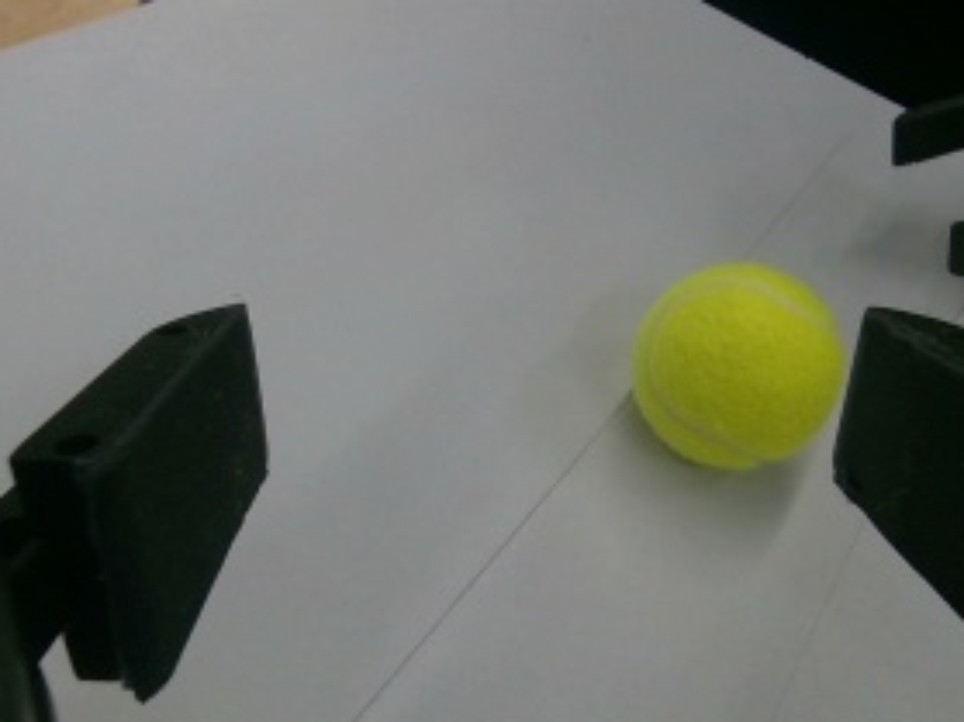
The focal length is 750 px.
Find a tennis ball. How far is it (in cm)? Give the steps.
Position in the image: (734, 354)
Endpoints: (737, 264), (737, 468)
Size in the image = 468 - 264 = 204 px
Actual size ≈ 6.3 cm
Depth = focal length × actual size / size in the image = 750 × 6.3 / 204 = 23.2 cm
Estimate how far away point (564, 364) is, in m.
0.277
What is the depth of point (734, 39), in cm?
46.8
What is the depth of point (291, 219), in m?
0.291
